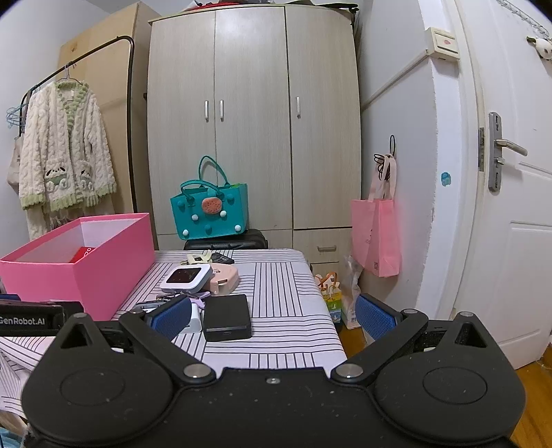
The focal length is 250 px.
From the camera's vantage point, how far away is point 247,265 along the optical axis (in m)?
0.526

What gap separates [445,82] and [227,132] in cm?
95.0

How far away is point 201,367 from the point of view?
5.7cm

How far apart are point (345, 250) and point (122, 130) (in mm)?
1415

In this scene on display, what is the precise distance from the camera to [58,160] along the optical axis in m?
0.836

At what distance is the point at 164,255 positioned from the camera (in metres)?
0.578

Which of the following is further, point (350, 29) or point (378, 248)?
point (350, 29)

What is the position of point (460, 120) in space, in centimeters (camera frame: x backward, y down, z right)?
(-50.3, -32.4, 51.2)

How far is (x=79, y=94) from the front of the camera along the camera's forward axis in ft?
2.877

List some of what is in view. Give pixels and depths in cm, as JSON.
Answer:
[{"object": "table", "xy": [286, 276], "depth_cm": 47.7}, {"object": "black box", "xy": [227, 317], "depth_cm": 32.0}]

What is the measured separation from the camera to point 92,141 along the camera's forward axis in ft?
3.377

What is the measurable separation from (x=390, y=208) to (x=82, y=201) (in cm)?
137.2

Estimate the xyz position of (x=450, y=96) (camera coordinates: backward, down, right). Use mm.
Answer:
(-489, -386, 479)

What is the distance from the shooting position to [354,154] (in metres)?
1.189

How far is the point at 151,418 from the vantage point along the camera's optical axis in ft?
0.123

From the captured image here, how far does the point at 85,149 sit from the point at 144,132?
40.1 centimetres

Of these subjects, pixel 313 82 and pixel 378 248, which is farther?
pixel 313 82

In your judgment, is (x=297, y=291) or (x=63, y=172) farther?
(x=63, y=172)
